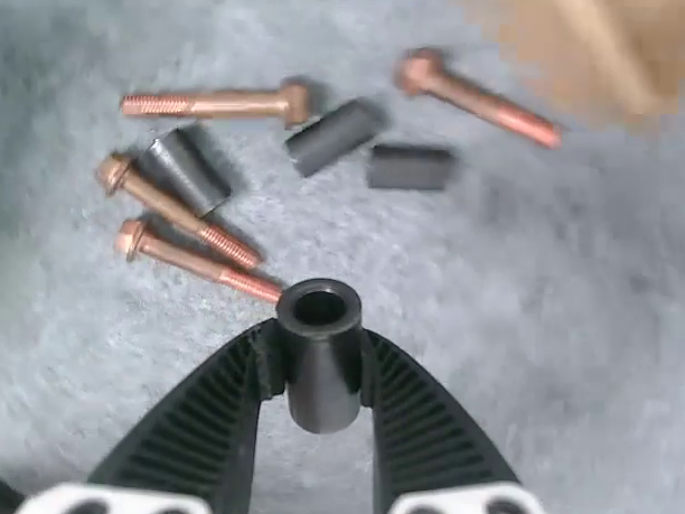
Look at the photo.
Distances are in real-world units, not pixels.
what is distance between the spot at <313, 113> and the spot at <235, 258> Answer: The distance separating the spot at <313, 113> and the spot at <235, 258> is roughly 72 mm.
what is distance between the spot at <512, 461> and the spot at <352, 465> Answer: The distance separating the spot at <512, 461> and the spot at <352, 465> is roughly 88 mm.
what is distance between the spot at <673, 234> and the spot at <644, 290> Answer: The distance separating the spot at <673, 234> and the spot at <644, 290> is roughly 30 mm.
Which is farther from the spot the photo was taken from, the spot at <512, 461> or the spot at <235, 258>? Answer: Between the spot at <512, 461> and the spot at <235, 258>, the greater distance from the camera belongs to the spot at <512, 461>.
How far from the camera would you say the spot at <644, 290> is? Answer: The spot at <644, 290> appears at a camera distance of 255 mm.
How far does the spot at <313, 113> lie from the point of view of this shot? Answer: The range from the camera to the spot at <313, 113> is 215 mm.
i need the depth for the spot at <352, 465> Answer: From the lens, the spot at <352, 465> is about 274 mm away.
